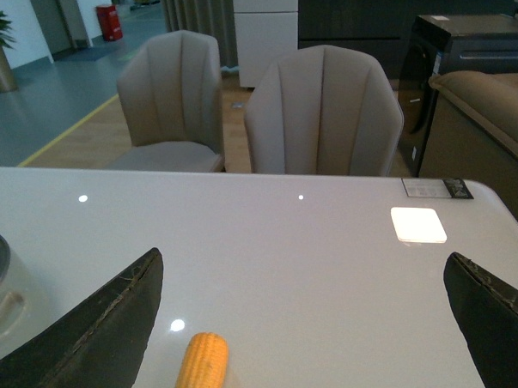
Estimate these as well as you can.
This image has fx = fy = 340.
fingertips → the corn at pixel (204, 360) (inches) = 13.3
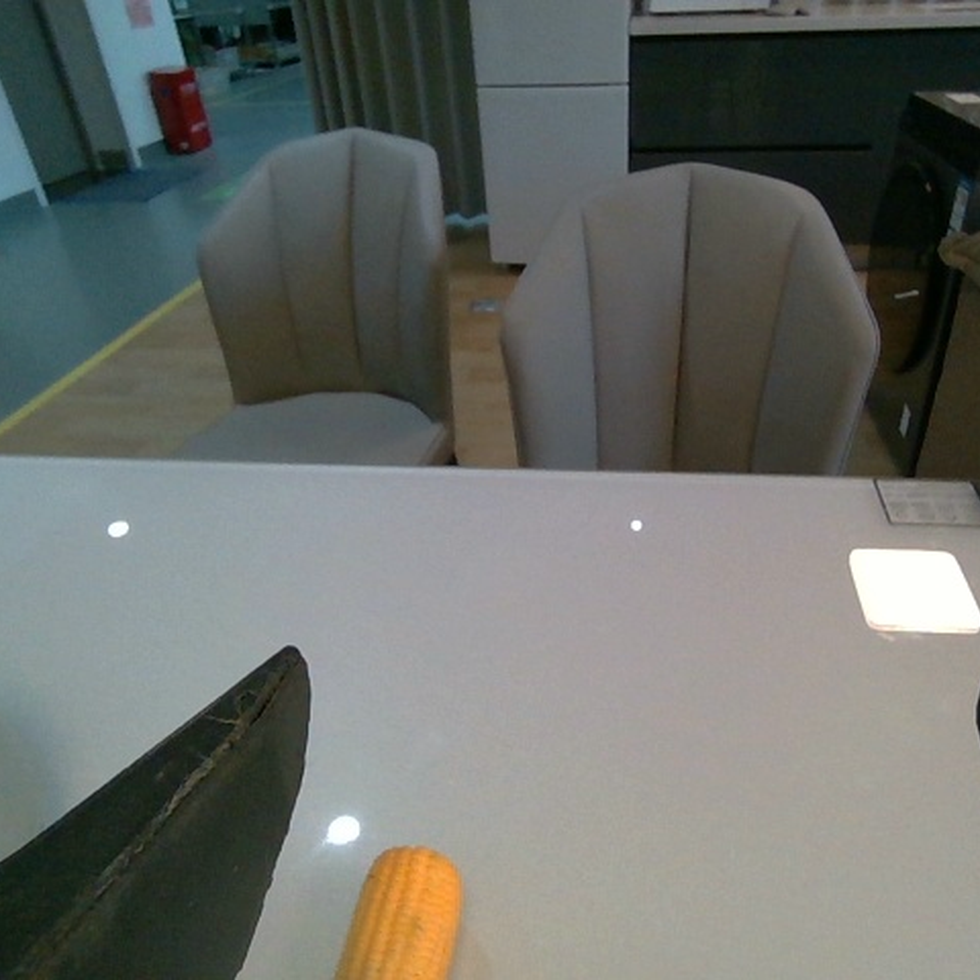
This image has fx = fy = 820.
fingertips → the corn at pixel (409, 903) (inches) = 13.4
